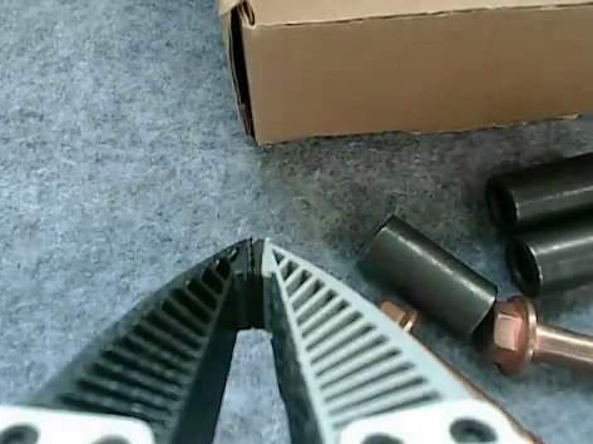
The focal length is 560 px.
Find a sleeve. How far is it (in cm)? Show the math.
Position in the image: (430, 274)
Endpoints: (372, 239), (483, 317)
Size in pixels = sqrt((483 - 372)^2 + (317 - 239)^2) = 136 px
Physical size: about 3.3 cm
Depth = focal length * physical size / size in pixels = 560 * 3.3 / 136 = 13.6 cm
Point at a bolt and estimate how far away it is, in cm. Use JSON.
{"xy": [583, 346], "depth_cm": 14.3}
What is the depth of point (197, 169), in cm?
17.4
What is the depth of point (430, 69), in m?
0.142
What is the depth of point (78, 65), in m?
0.190
